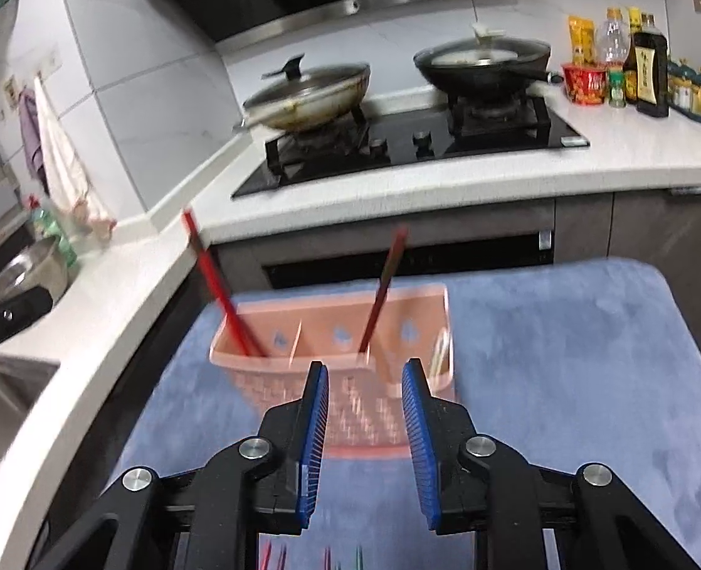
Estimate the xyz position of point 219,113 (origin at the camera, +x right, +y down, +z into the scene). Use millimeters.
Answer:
(-407, -523, 1063)

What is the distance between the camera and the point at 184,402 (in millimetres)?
464

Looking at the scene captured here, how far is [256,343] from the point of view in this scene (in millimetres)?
347

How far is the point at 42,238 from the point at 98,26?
55.5cm

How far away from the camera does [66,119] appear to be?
63.9 centimetres

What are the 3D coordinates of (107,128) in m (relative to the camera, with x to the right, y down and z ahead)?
(-0.513, -0.324, 0.651)

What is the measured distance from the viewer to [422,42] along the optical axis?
95.6 centimetres

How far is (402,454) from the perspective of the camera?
1.118 feet

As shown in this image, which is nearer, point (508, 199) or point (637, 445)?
point (637, 445)

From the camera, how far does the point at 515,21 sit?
0.854m

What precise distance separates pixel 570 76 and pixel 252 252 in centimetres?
91.7

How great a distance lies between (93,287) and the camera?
0.689m

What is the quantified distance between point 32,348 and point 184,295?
0.355 m

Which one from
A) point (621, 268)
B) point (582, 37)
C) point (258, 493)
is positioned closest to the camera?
point (258, 493)

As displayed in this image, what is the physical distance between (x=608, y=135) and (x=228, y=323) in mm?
799

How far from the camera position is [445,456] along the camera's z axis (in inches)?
3.05

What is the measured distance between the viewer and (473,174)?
629 millimetres

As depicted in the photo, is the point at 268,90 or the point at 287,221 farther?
the point at 268,90

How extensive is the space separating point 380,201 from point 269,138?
0.723 meters

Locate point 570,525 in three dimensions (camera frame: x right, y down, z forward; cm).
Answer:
(4.5, 5.0, 5.9)

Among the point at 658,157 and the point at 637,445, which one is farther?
the point at 658,157

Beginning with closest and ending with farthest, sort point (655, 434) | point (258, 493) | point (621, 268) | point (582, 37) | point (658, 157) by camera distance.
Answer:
point (258, 493)
point (655, 434)
point (621, 268)
point (658, 157)
point (582, 37)

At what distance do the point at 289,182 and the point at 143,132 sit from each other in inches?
14.84
